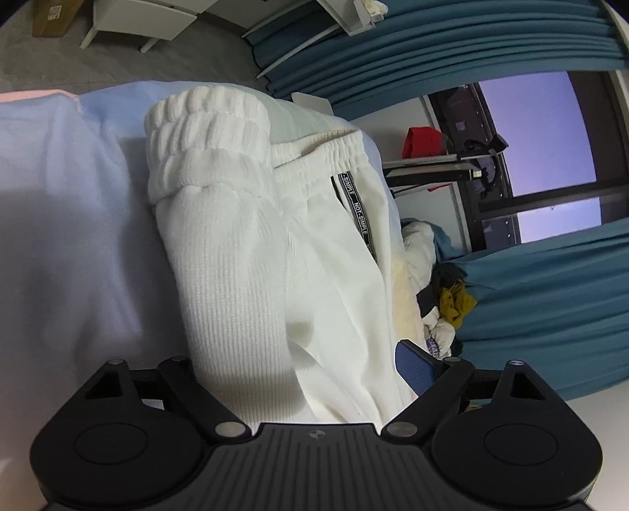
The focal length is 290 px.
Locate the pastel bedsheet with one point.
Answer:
[70, 219]

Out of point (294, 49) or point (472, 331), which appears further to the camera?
point (472, 331)

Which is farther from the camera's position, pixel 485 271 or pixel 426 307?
pixel 485 271

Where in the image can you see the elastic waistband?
(326, 153)

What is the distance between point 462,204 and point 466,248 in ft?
0.925

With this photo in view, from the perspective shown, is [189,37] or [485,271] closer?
[189,37]

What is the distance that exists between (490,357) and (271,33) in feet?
9.002

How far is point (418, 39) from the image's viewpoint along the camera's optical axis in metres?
1.299

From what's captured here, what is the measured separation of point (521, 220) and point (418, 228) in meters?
0.915

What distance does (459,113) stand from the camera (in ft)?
5.232

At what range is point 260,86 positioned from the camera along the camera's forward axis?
162.8 centimetres

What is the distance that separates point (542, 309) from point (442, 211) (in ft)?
3.229

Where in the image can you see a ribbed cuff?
(205, 130)

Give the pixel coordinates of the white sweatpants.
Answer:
(251, 251)

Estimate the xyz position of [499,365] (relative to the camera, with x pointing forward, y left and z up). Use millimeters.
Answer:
(1803, -1326, -669)

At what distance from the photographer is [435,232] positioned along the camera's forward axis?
1.603m

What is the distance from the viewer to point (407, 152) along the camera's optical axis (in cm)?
147.8

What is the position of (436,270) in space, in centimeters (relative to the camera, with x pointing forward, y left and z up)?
(150.8, -63.3, 2.1)

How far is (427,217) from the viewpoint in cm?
175.6

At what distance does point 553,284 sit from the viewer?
149.9cm

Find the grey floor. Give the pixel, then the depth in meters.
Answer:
[117, 63], 0.727 meters

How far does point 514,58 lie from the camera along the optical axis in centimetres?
112.1

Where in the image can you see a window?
(539, 133)
